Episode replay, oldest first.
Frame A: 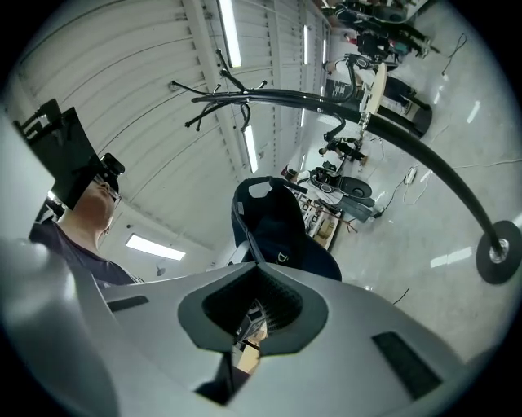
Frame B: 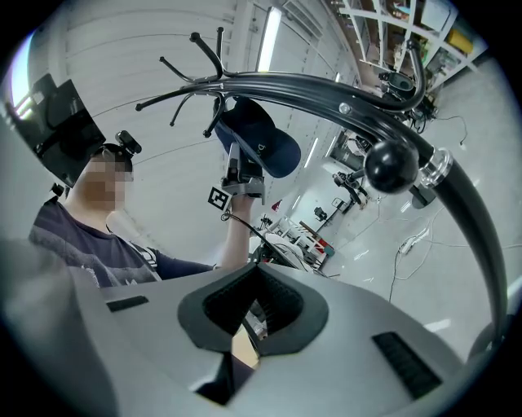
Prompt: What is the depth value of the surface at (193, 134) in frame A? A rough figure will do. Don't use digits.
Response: One hundred fifty-four centimetres.

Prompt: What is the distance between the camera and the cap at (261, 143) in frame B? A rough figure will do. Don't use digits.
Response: Thirty centimetres.

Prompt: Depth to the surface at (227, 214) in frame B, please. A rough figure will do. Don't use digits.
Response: Thirty-four centimetres.

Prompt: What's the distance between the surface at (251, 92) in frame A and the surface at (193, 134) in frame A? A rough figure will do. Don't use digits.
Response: One hundred sixty-nine centimetres.

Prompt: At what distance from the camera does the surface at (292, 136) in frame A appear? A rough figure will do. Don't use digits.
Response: Four hundred fifty-three centimetres.

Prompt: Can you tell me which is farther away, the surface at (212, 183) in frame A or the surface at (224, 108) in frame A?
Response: The surface at (212, 183) in frame A.

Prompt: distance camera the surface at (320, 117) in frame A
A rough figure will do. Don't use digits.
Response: Four hundred eighty centimetres.

